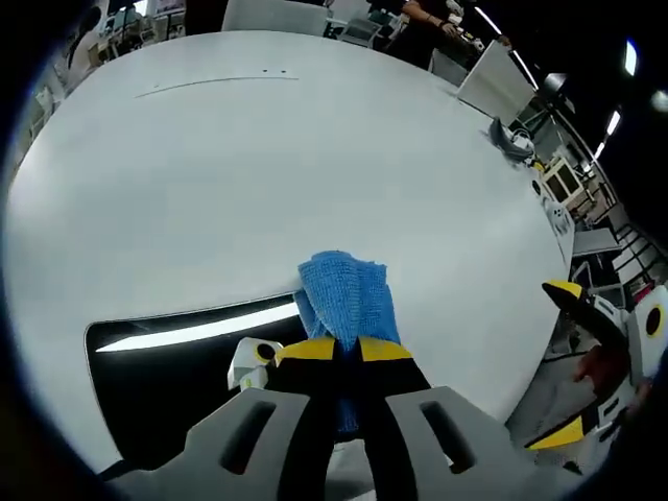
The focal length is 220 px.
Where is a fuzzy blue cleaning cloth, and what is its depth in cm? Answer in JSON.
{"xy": [344, 302], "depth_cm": 12.1}
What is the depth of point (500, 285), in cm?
21.8
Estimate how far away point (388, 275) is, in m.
0.173
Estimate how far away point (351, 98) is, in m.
0.311
